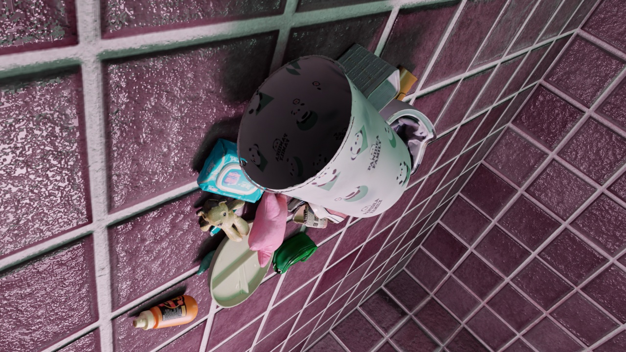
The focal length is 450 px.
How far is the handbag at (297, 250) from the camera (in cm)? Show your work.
Opposite edges: (273, 268), (315, 243)
True size ≈ 15.1 cm
Apparent size = √((315 - 273)² + (268 - 243)²) = 49 px
Distance from the camera = focal length × true size / apparent size = 450 × 15.1 / 49 = 138.7 cm
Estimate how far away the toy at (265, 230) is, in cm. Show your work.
Opposite edges: (282, 194), (260, 266)
True size ≈ 17.4 cm
Apparent size = √((282 - 260)² + (266 - 194)²) = 75 px
Distance from the camera = focal length × true size / apparent size = 450 × 17.4 / 75 = 104.4 cm
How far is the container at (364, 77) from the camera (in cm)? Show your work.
Opposite edges: (350, 47), (395, 97)
True size ≈ 13.4 cm
Apparent size = √((395 - 350)² + (97 - 47)²) = 67 px
Distance from the camera = focal length × true size / apparent size = 450 × 13.4 / 67 = 90.0 cm
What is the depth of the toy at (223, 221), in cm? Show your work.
Opposite edges: (198, 223), (248, 223)
True size ≈ 10.2 cm
Apparent size = 248 - 198 = 50 px
Distance from the camera = focal length × true size / apparent size = 450 × 10.2 / 50 = 91.8 cm
